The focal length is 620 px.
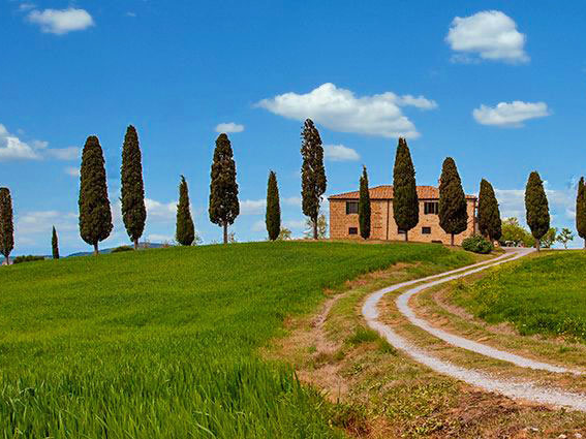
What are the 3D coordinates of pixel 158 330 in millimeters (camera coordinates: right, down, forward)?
(-5417, 4514, 26001)

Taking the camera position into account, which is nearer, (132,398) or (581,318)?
(132,398)

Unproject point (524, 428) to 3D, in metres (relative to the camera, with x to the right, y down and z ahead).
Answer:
(3.71, 3.36, 9.60)

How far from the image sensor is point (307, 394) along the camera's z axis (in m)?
9.96

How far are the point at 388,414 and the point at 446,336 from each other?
411 inches

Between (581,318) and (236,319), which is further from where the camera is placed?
(236,319)

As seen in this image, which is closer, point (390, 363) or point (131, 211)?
point (390, 363)

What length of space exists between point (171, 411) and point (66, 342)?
53.7ft

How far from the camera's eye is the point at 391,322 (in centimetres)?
2453

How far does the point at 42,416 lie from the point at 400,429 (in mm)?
5828

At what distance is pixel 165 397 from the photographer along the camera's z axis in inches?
380

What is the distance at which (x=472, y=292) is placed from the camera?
31.1 meters

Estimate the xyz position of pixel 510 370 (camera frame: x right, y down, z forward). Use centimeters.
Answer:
(528, 368, 1458)

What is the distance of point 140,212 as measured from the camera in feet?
239

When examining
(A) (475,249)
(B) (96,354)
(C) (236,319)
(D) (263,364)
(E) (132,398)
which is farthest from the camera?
(A) (475,249)

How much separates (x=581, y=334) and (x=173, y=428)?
50.3ft

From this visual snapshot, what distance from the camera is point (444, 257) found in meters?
55.1

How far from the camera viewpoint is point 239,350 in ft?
59.5

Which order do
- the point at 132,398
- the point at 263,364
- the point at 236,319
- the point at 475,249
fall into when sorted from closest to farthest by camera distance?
the point at 132,398 < the point at 263,364 < the point at 236,319 < the point at 475,249

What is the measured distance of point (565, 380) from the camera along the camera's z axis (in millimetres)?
12746

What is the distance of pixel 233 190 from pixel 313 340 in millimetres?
56068

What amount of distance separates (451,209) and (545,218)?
44.1 ft

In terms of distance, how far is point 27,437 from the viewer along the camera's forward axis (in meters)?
8.40
